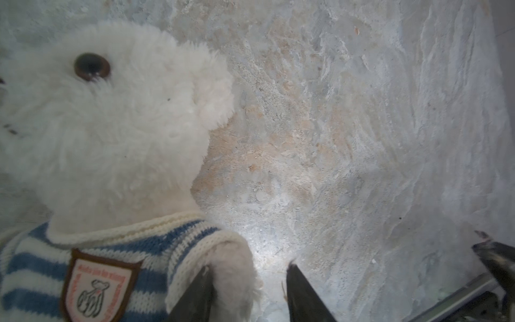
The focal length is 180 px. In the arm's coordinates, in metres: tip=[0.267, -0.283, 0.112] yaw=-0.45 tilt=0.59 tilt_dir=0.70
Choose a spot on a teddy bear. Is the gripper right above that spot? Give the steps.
Teddy bear: pixel (111, 125)
Spot straight below the gripper: (220, 228)
Error right in the picture ≈ -0.078 m
Error up in the picture ≈ 0.079 m
Picture right, in the arm's axes = (cos(yaw), sin(yaw)) = (cos(-0.45), sin(-0.45)) = (0.900, -0.435)
Picture up, in the arm's axes = (-sin(yaw), cos(yaw)) = (0.435, 0.900)
Move = error right · picture right + error up · picture up = -0.078 · (0.900, -0.435) + 0.079 · (0.435, 0.900) = (-0.036, 0.105) m
New position = tip + move = (0.267, -0.283) + (-0.036, 0.105) = (0.231, -0.178) m
Distance to move = √((-0.036)² + 0.105²) = 0.111 m
Lined up (within 0.02 m)? 0.111 ≥ 0.02, so no
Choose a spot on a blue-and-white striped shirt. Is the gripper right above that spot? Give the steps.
Blue-and-white striped shirt: pixel (36, 265)
Spot straight below the gripper: (220, 228)
Error right in the picture ≈ -0.119 m
Error up in the picture ≈ -0.001 m
Picture right, in the arm's axes = (cos(yaw), sin(yaw)) = (cos(-0.45), sin(-0.45)) = (0.900, -0.435)
Picture up, in the arm's axes = (-sin(yaw), cos(yaw)) = (0.435, 0.900)
Move = error right · picture right + error up · picture up = -0.119 · (0.900, -0.435) + (-0.001) · (0.435, 0.900) = (-0.108, 0.051) m
New position = tip + move = (0.267, -0.283) + (-0.108, 0.051) = (0.159, -0.232) m
Distance to move = √((-0.108)² + 0.051²) = 0.119 m
Lined up (within 0.02 m)? 0.119 ≥ 0.02, so no
